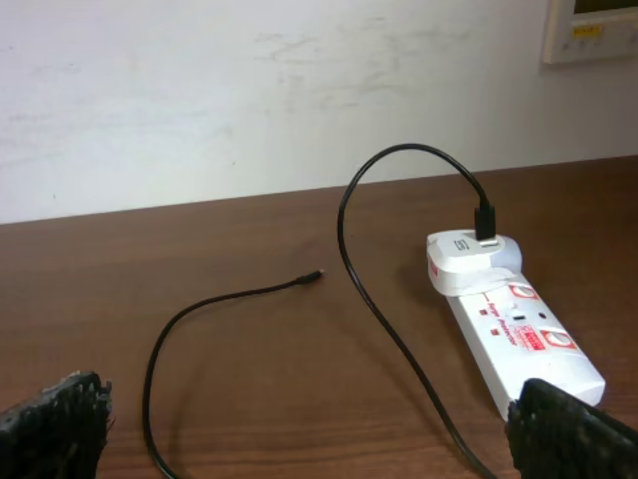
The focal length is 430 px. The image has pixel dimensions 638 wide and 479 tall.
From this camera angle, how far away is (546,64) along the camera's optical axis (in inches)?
21.97

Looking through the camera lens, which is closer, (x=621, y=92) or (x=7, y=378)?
(x=7, y=378)

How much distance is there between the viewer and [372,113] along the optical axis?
57.9 centimetres

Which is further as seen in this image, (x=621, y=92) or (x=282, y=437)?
(x=621, y=92)

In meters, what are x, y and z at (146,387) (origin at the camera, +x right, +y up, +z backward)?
(-0.131, -0.113, -0.326)

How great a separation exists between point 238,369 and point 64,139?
43.5 cm

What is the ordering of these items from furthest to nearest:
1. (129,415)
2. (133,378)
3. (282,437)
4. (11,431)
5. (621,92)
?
(621,92)
(133,378)
(129,415)
(282,437)
(11,431)

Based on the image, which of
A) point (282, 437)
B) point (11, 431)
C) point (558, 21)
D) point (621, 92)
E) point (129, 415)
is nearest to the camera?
point (11, 431)

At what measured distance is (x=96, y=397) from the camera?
0.091 m

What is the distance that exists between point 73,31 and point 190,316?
380mm

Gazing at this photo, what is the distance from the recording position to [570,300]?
0.370 meters

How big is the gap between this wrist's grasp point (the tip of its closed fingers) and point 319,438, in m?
0.205

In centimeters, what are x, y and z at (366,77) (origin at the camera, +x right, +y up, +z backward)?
(6.1, 20.8, -55.4)

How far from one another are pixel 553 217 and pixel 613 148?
22.8cm

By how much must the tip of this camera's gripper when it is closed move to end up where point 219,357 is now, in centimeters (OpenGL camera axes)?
(-7.9, -6.1, -25.4)

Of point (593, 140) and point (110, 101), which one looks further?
point (593, 140)

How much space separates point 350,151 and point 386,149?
5.0 centimetres

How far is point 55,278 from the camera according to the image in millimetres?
480

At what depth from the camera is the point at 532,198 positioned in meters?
0.538

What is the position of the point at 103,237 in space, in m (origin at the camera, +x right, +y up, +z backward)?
(-0.282, 0.003, -0.558)

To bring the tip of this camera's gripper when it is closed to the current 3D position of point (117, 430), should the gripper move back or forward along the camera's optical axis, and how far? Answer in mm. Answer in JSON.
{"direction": "forward", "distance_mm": 201}

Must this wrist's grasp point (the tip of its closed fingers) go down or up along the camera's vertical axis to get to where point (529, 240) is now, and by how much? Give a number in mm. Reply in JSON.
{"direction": "up", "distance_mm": 34}

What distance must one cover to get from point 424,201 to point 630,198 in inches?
9.47

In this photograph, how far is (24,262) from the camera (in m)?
0.517

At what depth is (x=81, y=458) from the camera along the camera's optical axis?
0.280 feet

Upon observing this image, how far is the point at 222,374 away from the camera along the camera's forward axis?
333 mm

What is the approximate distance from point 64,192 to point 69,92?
145mm
